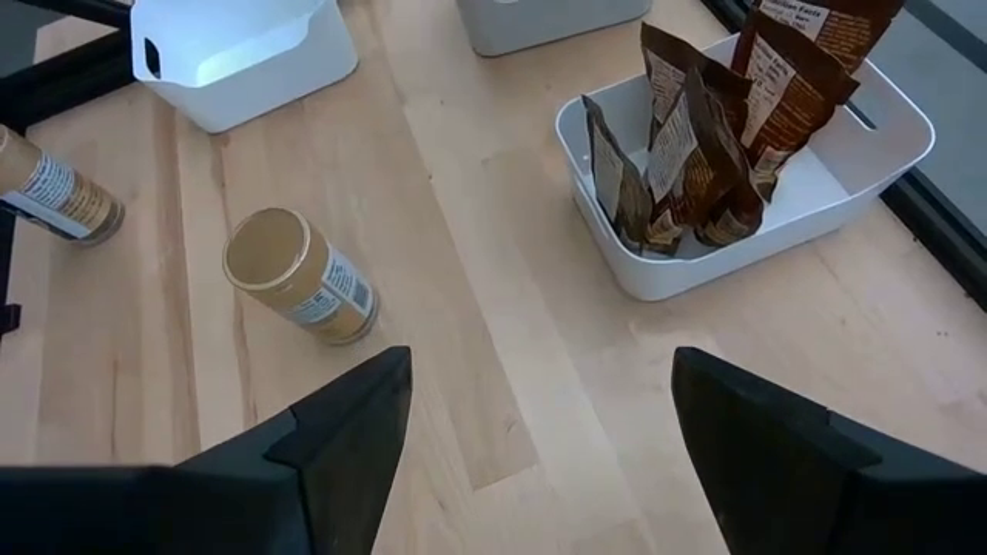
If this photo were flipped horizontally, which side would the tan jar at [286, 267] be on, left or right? right
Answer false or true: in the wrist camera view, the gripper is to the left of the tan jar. false
